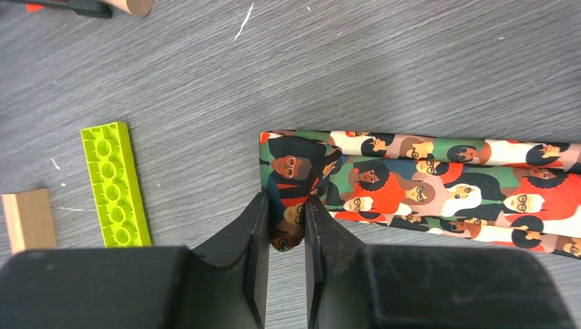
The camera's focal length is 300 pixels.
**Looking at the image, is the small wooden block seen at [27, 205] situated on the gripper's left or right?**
Left

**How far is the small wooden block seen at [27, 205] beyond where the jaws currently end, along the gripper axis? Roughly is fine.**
38mm

